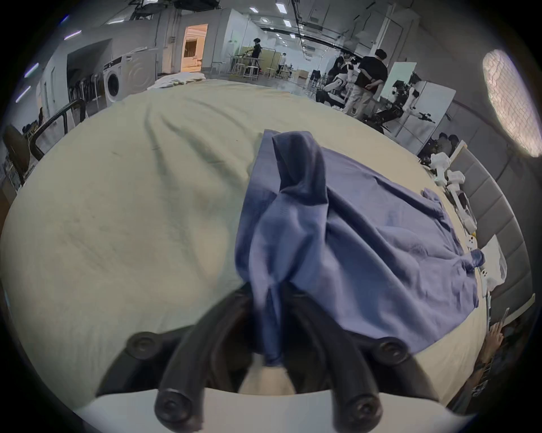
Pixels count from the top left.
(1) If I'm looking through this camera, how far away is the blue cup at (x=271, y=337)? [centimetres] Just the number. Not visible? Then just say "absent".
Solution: absent
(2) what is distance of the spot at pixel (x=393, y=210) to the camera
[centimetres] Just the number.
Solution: 19.9
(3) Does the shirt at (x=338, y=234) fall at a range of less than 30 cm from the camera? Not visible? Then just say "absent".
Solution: Yes.
